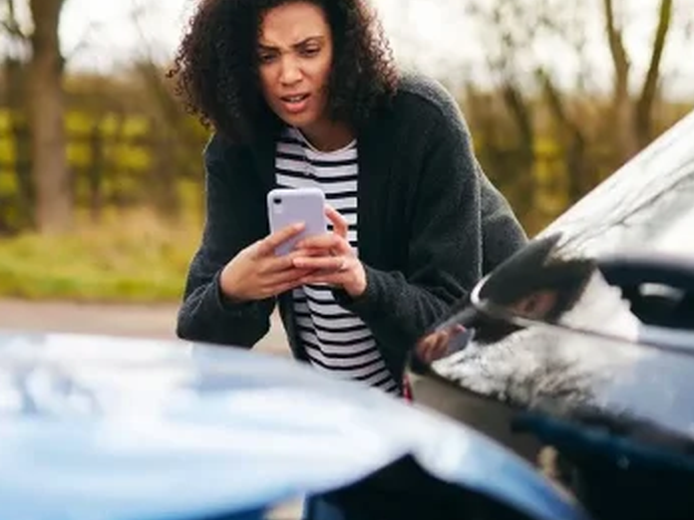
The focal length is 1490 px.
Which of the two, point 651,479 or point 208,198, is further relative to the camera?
point 208,198

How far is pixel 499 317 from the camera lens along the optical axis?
6.61ft

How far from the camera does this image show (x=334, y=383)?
151cm

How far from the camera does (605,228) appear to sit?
6.76ft

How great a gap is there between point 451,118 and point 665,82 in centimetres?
1511

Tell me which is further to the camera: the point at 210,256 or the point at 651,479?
the point at 210,256

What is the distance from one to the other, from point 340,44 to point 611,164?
1666 cm

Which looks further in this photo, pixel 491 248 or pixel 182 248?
pixel 182 248

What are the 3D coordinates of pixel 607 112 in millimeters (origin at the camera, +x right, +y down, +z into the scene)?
(3375, -1915, 19227)

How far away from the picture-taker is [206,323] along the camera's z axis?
3.05 metres

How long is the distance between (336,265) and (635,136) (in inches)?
624

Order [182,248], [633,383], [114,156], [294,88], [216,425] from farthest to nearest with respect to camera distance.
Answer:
1. [114,156]
2. [182,248]
3. [294,88]
4. [633,383]
5. [216,425]

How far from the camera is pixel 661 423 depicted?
4.96 feet

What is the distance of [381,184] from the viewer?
10.5 feet

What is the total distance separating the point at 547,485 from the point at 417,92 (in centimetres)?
192

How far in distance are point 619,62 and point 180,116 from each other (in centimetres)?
590

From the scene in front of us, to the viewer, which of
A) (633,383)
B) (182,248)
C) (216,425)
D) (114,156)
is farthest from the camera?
(114,156)

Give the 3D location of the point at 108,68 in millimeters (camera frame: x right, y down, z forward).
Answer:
(-3020, -2429, 19238)

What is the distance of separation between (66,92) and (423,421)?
18.4m

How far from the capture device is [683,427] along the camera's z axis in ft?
4.87

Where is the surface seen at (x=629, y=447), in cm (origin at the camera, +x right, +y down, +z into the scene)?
(29, 19, 152)

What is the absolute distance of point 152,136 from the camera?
20.1m

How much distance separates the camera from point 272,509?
1.22 m
